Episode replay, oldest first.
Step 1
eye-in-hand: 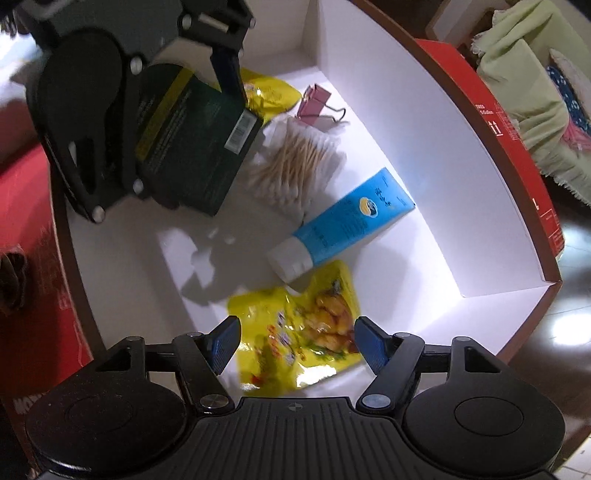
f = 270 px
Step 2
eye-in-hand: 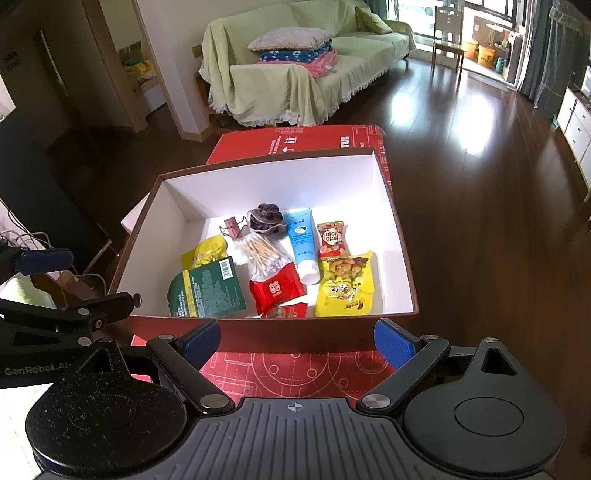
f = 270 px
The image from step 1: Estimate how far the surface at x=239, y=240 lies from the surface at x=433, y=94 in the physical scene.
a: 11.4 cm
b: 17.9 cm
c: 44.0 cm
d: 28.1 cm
b
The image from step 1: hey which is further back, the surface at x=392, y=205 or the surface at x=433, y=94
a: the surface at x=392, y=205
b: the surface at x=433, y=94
a
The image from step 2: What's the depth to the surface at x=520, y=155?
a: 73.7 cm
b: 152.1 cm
b
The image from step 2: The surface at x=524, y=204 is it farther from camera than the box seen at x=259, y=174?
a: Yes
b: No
a
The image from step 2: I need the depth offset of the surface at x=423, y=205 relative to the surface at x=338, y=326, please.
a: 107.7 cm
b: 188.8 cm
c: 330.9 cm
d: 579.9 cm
a
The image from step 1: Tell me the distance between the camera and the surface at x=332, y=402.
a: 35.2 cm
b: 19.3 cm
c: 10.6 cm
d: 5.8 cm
d
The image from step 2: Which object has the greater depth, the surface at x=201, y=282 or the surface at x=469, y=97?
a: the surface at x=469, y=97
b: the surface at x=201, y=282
a
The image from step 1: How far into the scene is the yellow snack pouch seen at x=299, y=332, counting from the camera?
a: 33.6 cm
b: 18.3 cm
b
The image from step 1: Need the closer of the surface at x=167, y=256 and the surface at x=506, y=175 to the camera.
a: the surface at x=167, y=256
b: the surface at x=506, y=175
b
